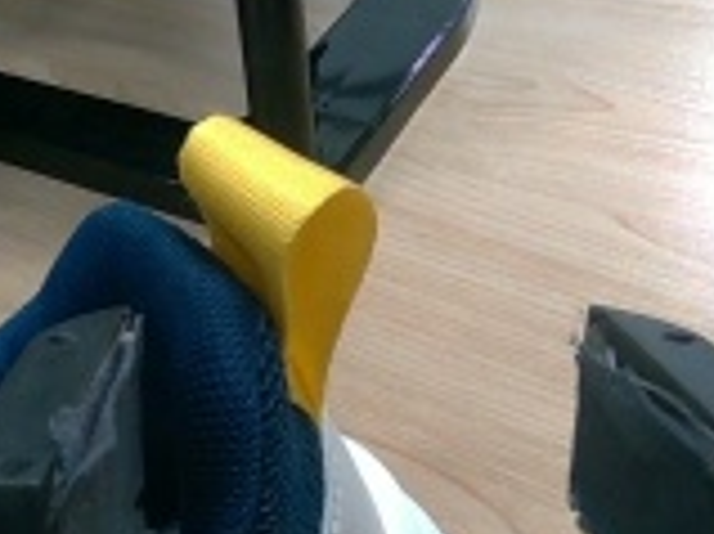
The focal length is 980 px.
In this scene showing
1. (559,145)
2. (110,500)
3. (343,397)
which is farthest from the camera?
(559,145)

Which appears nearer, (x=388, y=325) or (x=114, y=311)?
(x=114, y=311)

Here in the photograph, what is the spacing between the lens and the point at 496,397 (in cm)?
23.2

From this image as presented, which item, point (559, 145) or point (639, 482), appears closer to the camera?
point (639, 482)

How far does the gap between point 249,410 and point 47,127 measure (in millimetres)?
218

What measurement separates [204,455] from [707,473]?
0.175 ft

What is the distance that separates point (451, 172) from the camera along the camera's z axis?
0.960 feet

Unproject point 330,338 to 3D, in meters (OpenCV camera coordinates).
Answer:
(-0.004, 0.009, 0.123)

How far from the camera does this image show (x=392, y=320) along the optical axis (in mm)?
251

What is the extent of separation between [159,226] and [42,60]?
0.833 ft

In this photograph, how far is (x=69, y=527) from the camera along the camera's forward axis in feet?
0.23

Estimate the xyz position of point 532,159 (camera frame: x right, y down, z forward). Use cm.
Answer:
(5.1, -3.1, 29.6)

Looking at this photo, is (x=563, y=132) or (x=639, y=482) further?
(x=563, y=132)

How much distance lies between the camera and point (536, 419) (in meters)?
0.23

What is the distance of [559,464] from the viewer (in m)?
0.22

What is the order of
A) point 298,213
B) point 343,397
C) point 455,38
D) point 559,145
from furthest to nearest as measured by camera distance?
point 455,38 → point 559,145 → point 343,397 → point 298,213

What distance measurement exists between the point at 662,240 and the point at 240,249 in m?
0.18

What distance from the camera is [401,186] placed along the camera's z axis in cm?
28.9

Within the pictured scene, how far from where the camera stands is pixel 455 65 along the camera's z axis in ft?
1.09

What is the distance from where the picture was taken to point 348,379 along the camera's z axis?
23.7cm

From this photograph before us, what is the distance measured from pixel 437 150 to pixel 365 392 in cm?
9.6

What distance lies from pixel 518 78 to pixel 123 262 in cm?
22.9

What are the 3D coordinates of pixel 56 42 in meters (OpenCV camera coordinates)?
(-0.111, -0.082, 0.356)
